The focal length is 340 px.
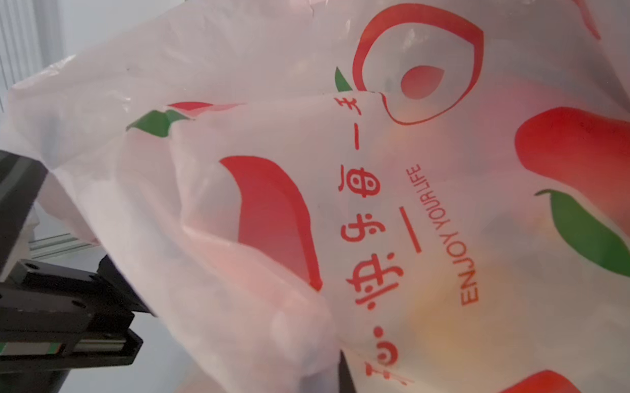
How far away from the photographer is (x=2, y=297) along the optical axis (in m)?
0.149

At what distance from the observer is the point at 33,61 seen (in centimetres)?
51.9

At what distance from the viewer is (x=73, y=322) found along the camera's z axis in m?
0.169

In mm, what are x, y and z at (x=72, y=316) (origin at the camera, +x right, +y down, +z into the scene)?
(-113, 52, 167)

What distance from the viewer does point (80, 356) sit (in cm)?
17.8

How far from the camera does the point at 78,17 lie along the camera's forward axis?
49.8 centimetres

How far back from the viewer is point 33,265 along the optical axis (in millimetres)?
198

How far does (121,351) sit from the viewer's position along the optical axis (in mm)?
200

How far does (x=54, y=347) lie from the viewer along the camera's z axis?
0.544 ft

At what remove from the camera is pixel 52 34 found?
50.2 centimetres
